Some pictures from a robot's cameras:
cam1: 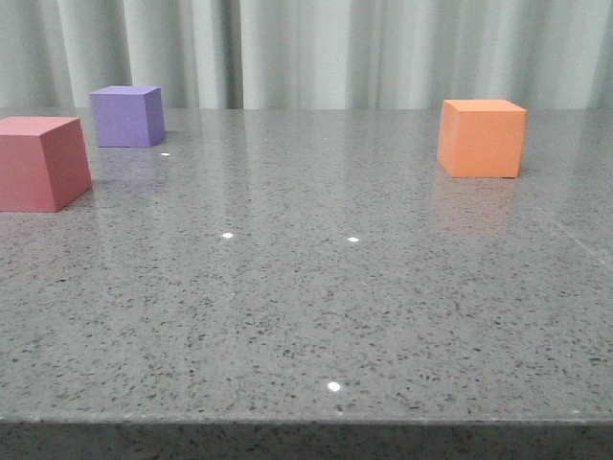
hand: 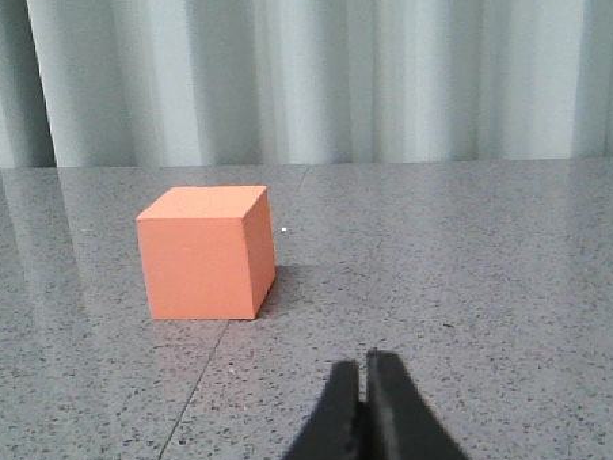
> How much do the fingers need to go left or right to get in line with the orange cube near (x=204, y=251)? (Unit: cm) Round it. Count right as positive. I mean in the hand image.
-9
